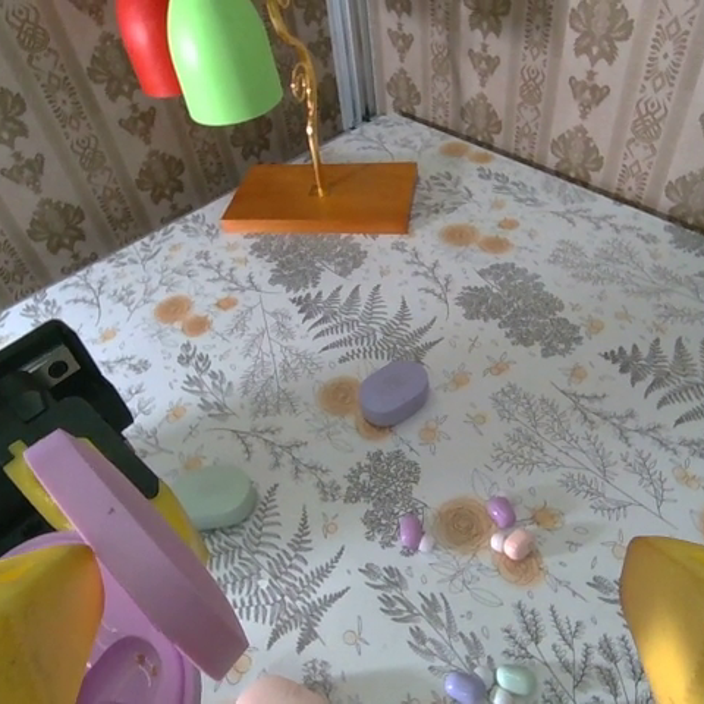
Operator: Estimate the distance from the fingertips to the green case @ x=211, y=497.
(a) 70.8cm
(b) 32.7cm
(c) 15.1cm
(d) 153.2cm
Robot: (b)
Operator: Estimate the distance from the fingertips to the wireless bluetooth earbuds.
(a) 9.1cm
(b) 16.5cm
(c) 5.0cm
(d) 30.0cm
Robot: (d)
